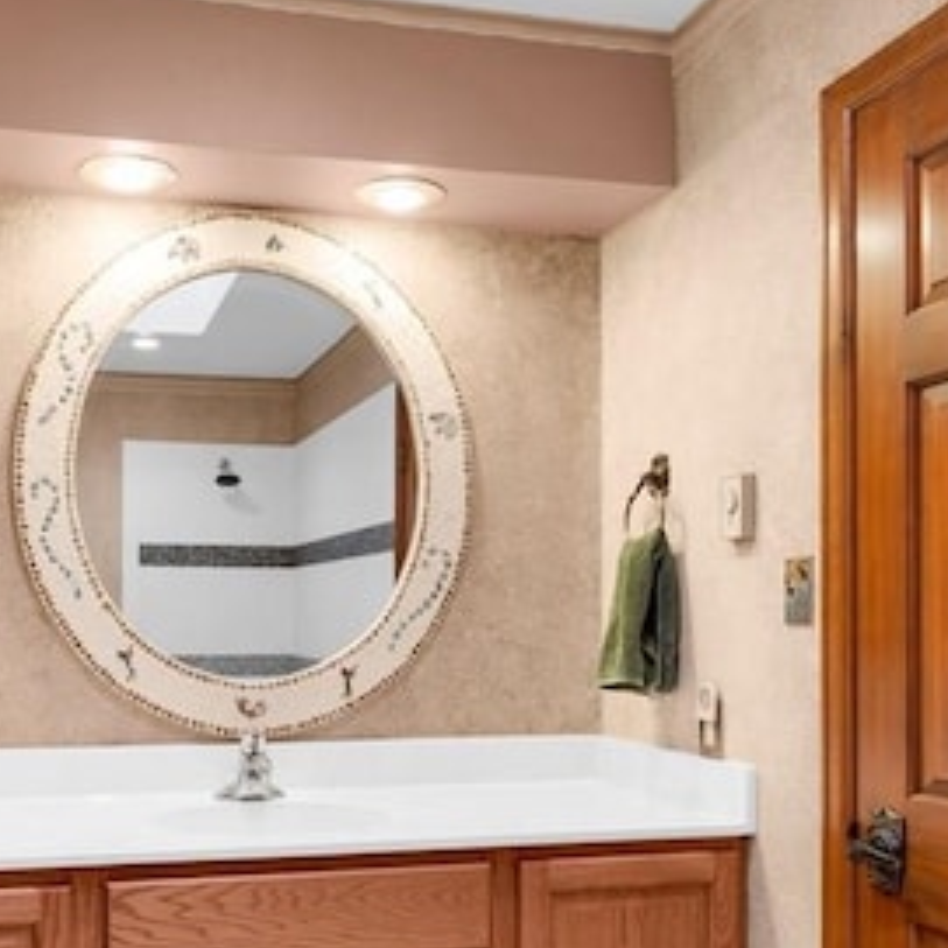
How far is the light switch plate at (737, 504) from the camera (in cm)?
226.8
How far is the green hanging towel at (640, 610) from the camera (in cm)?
249.4
